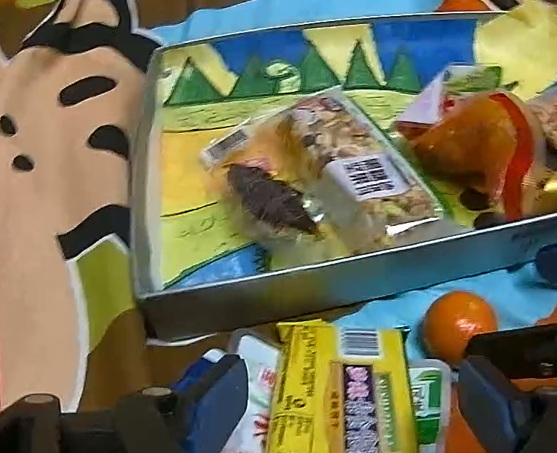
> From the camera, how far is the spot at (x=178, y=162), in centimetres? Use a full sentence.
The spot at (x=178, y=162) appears at a camera distance of 33.9 cm.
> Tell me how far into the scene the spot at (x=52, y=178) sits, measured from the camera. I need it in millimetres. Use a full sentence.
From the lens, the spot at (x=52, y=178) is about 284 mm away.
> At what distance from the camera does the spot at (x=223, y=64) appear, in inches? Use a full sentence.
Looking through the camera, the spot at (x=223, y=64) is about 15.9 in away.
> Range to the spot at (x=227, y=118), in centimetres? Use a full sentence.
In this image, the depth of the spot at (x=227, y=118) is roughly 37.2 cm.
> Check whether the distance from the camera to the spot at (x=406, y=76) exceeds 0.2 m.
yes
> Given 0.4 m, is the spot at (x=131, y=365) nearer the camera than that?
yes
